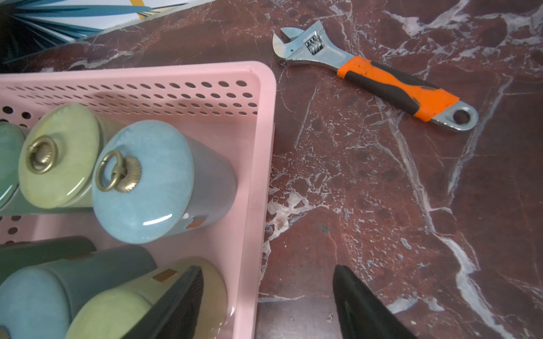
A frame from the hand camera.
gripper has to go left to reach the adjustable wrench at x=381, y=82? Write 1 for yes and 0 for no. 0
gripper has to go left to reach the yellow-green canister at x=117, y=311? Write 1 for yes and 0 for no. 1
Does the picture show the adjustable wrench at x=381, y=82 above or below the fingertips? Above.
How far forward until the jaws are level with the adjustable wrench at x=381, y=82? 5.2 in.
